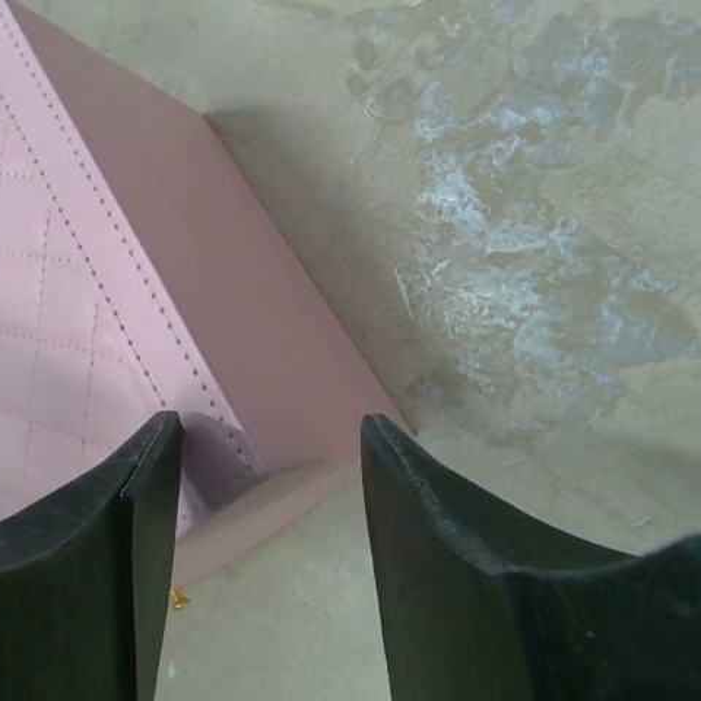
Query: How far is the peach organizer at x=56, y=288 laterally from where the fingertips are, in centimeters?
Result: Left: 6.1 cm.
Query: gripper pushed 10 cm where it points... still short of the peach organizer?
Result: No.
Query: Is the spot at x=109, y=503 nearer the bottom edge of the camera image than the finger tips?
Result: Yes.
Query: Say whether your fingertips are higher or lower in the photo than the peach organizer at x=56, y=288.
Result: Lower.
